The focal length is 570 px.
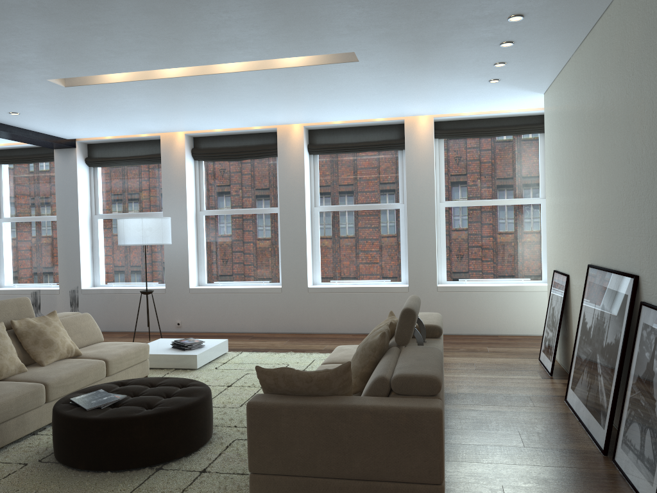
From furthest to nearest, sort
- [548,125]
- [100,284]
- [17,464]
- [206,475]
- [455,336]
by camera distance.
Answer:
[100,284] > [455,336] > [548,125] > [17,464] > [206,475]

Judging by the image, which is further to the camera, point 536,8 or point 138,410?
point 536,8

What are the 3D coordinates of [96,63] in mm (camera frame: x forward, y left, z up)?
(5017, 2045, 1610)

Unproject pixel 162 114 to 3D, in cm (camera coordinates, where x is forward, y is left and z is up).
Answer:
(716, 209, 166)

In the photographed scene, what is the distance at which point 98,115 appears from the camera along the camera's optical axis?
7.13 meters

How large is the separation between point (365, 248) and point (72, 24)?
5.19 metres

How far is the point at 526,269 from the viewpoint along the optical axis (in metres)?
7.96

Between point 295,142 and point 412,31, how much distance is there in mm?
3973

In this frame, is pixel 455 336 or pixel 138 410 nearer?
pixel 138 410

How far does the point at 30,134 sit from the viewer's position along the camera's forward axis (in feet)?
26.0

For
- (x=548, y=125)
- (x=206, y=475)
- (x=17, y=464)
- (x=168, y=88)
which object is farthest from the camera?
(x=548, y=125)

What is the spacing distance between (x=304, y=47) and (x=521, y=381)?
3620mm

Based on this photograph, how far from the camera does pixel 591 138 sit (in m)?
4.57

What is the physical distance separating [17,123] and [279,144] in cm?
347

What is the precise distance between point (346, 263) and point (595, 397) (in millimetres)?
4850

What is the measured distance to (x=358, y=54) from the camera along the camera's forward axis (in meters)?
4.95

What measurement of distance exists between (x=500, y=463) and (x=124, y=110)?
569 centimetres

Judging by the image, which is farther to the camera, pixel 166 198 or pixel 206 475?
pixel 166 198

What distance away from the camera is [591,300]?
4.41 meters

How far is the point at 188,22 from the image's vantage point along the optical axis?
410cm

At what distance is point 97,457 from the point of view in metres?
3.46

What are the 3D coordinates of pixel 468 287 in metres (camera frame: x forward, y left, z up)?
(7.80, -1.91, -0.56)

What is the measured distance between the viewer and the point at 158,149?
895 cm
